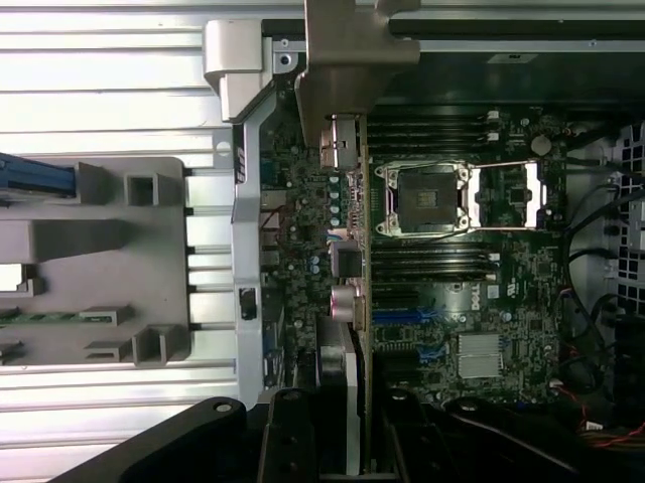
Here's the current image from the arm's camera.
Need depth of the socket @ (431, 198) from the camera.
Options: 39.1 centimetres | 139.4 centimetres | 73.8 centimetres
39.1 centimetres
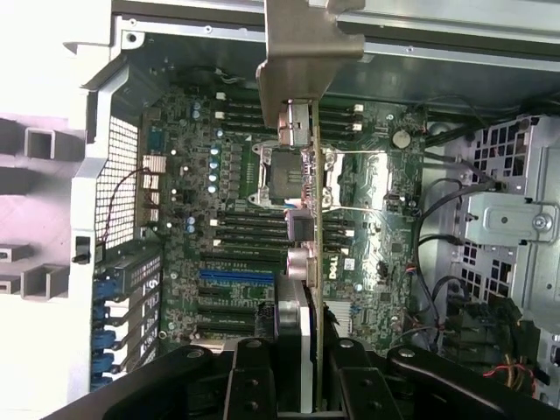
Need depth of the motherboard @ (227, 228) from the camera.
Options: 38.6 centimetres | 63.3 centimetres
38.6 centimetres
